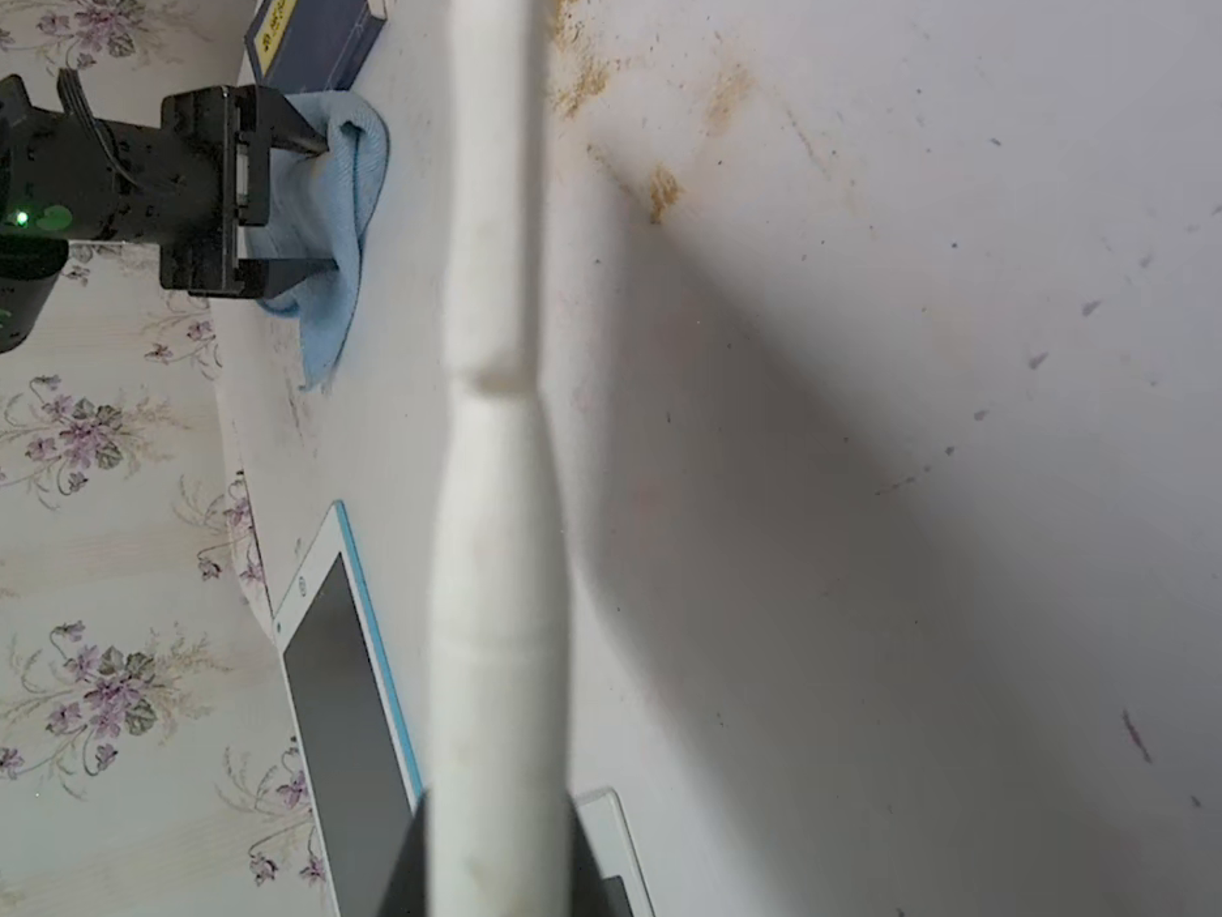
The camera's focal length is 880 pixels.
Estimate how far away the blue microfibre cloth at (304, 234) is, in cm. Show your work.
True size ≈ 5.6 cm
Edges: (264, 225), (362, 247)
Size in pixels = √((362 - 264)² + (247 - 225)²) = 100 px
Depth = focal length · true size / size in pixels = 880 · 5.6 / 100 = 49.3 cm
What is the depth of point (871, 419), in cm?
24.1
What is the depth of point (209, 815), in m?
0.677
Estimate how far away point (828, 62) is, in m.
0.250
